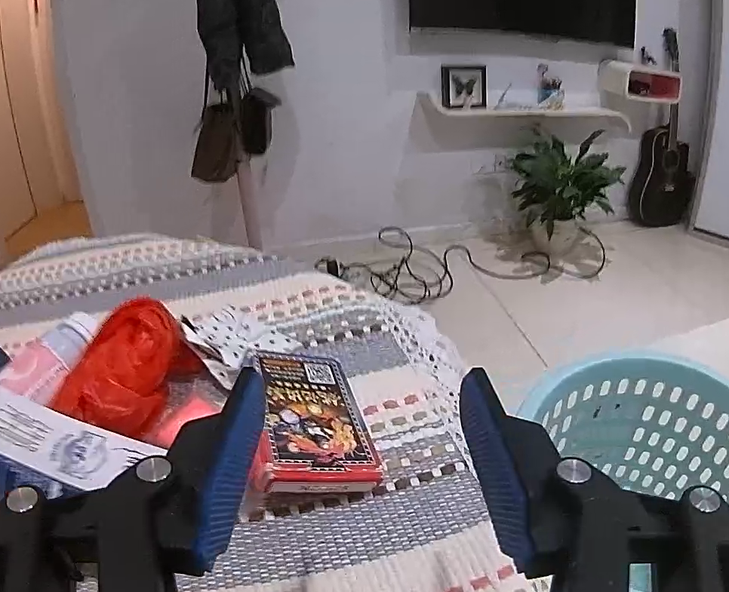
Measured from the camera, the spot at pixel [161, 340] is 238 millimetres away.
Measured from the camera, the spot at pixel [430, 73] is 1644 millimetres away.
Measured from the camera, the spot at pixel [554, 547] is 60 millimetres away.
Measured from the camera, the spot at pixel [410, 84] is 1655 millimetres away.
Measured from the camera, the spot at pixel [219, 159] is 1356 millimetres away.
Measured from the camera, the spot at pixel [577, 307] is 1570 millimetres away.
